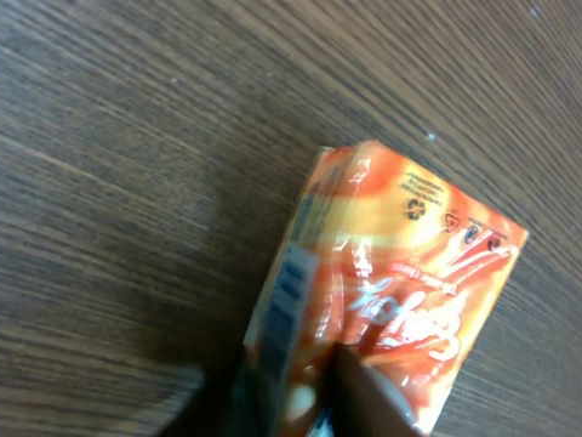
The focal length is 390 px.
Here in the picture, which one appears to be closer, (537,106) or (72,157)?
(72,157)

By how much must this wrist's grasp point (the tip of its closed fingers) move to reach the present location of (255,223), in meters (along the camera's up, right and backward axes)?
(0.033, -0.008, -0.003)

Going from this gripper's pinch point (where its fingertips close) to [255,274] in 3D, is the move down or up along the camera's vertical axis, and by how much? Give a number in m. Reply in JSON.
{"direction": "up", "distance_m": 0.020}

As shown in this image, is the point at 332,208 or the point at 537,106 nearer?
the point at 332,208

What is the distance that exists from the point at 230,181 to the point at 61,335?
0.049 meters

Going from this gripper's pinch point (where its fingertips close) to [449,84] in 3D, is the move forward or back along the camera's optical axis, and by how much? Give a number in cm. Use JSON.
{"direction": "forward", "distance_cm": 2.5}

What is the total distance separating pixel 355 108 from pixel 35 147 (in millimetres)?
75

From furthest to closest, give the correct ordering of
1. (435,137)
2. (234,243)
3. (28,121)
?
(435,137) > (234,243) > (28,121)

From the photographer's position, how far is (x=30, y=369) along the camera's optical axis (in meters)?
0.080

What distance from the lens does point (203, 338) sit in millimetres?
97

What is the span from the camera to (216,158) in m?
0.091

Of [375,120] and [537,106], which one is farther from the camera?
[537,106]

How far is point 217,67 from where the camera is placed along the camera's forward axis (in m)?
0.088

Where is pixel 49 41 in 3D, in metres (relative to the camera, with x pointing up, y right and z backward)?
(0.033, -0.045, -0.073)

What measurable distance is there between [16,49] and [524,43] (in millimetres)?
146

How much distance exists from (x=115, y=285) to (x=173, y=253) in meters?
0.014

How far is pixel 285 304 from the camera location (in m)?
0.082

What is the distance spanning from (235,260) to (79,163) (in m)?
0.041

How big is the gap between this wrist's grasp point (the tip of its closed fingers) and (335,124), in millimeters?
62

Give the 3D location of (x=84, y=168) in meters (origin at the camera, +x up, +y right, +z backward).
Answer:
(0.010, -0.042, -0.079)

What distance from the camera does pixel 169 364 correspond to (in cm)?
9.4

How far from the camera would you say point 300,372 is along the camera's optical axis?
0.078m

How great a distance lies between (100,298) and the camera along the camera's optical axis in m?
0.084

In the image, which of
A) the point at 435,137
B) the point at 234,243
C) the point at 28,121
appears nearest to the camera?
the point at 28,121

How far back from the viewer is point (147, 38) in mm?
81

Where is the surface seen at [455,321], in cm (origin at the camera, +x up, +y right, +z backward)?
(-2.4, 3.8, -9.1)
